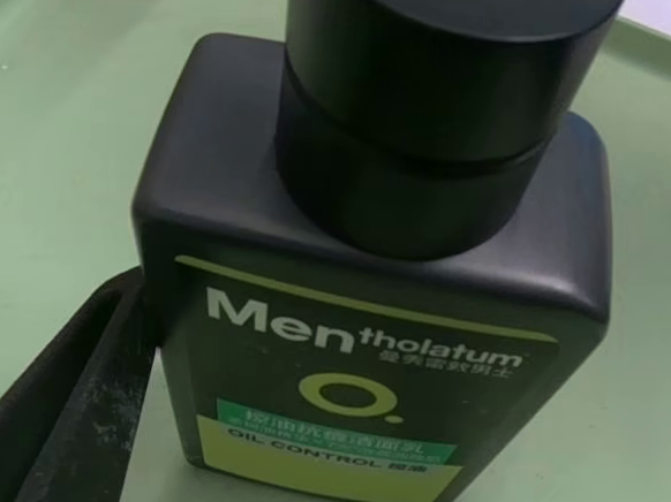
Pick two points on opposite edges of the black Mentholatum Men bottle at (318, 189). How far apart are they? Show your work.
Real size ~ 5.9 cm
Endpoints: (141, 178), (607, 207)
Size in pixels = sqrt((607 - 141)**2 + (207 - 178)**2) = 467 px
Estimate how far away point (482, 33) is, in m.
0.061
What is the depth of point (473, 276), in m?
0.090
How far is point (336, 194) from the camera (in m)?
0.082
